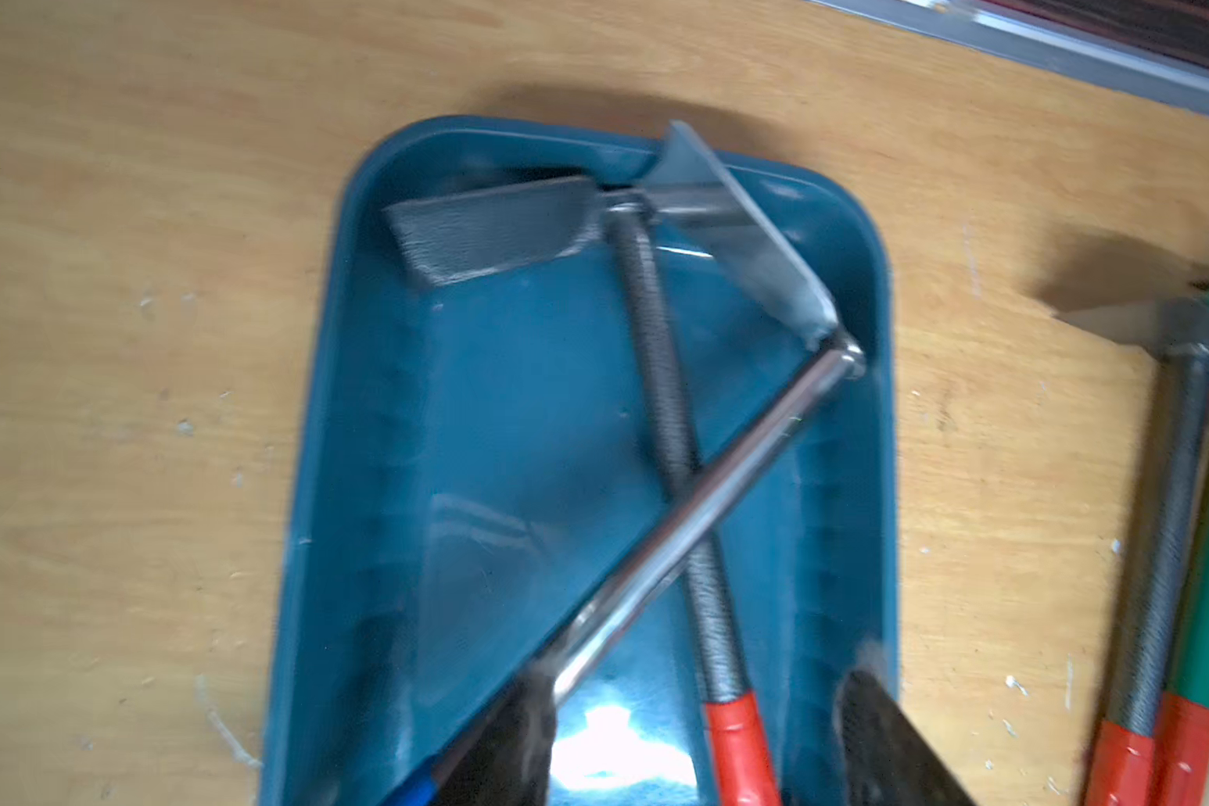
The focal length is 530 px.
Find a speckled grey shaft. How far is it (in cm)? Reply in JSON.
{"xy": [1156, 548], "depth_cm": 32.6}
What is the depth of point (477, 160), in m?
0.240
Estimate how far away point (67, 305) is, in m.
0.256
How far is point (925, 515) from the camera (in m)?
0.327
